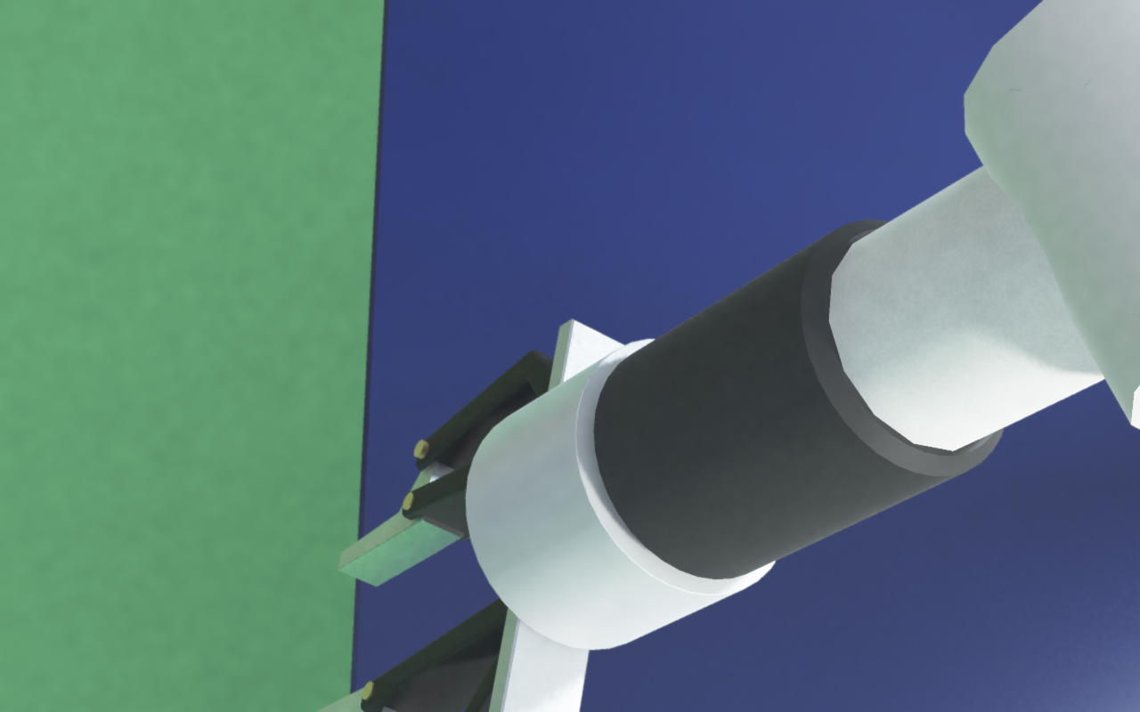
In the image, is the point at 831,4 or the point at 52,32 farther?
the point at 52,32

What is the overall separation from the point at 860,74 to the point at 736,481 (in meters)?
0.48

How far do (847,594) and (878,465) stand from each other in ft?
1.23

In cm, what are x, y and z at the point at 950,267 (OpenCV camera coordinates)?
(6.6, -1.5, 43.1)

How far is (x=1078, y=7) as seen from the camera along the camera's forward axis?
1.322 feet

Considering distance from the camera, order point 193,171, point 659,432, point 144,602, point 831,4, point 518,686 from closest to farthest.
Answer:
point 659,432 → point 518,686 → point 831,4 → point 144,602 → point 193,171

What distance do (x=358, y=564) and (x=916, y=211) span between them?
9.20 inches

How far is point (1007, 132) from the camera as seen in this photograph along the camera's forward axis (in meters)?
0.41

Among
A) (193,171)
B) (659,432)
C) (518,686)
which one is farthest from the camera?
(193,171)

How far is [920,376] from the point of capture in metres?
0.44

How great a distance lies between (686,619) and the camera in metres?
0.82

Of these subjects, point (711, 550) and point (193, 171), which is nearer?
point (711, 550)

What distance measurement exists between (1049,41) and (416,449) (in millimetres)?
257

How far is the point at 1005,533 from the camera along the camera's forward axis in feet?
2.75

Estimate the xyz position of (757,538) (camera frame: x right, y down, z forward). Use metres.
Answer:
(0.037, 0.036, 0.490)

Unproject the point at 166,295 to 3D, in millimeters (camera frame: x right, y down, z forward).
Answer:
(-259, -39, 1599)

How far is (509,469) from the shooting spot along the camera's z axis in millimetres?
526

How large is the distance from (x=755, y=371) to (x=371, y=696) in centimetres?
16.3

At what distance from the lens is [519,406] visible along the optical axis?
0.60 meters

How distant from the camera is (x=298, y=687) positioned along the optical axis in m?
1.47

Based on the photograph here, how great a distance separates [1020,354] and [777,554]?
0.293 ft

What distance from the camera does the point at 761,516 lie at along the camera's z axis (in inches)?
18.97

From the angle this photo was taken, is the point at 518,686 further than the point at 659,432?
Yes
